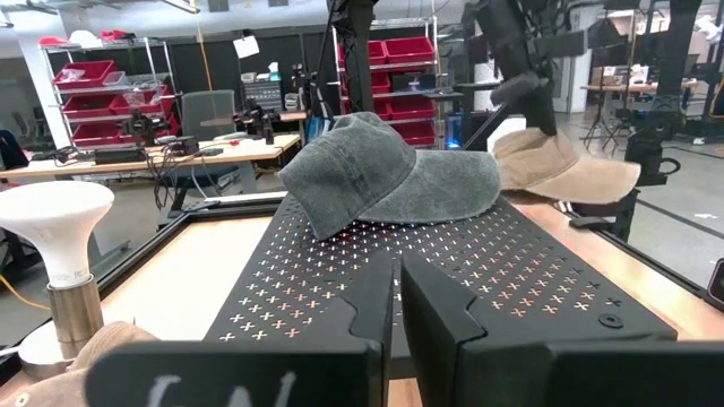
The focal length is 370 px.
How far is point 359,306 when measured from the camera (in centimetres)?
7.1

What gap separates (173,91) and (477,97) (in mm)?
3917

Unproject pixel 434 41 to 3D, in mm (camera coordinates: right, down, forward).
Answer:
(857, -2043, 4478)

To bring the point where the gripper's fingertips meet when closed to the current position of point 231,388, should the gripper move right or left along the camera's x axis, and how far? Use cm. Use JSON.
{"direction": "left", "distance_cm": 2.3}

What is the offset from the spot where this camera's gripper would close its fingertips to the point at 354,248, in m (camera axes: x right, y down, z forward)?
(-0.018, 0.011, 0.161)

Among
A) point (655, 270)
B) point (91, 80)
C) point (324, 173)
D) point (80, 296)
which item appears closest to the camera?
point (324, 173)

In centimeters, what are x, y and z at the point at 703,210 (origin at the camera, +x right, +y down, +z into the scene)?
(243.8, 2.4, 261.3)

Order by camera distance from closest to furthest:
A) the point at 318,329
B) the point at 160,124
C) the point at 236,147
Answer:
the point at 318,329, the point at 236,147, the point at 160,124

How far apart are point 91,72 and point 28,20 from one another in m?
0.90

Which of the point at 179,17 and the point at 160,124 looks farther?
the point at 179,17

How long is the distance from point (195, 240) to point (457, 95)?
10.828 ft

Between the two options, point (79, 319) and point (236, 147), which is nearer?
point (79, 319)

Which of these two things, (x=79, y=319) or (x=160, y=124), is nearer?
(x=79, y=319)

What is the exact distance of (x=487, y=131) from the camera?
73.3 cm

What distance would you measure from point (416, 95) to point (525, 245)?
4.56 m

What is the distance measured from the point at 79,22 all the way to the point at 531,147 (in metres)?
5.99

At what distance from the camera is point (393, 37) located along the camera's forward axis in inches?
182.28

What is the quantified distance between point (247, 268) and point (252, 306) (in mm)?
48

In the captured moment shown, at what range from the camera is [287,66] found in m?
4.90

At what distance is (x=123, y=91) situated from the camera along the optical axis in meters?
4.57

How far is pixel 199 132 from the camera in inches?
121.47

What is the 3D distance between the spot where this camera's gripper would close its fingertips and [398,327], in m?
0.08

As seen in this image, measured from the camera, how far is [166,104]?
4.66 meters

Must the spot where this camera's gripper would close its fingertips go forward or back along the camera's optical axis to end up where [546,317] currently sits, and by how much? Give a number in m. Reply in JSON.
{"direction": "forward", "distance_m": 0.067}

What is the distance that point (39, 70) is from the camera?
15.123ft

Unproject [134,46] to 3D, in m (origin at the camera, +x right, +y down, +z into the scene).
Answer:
(-2.966, -2.062, 4.649)

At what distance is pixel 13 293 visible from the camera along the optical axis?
2150 mm
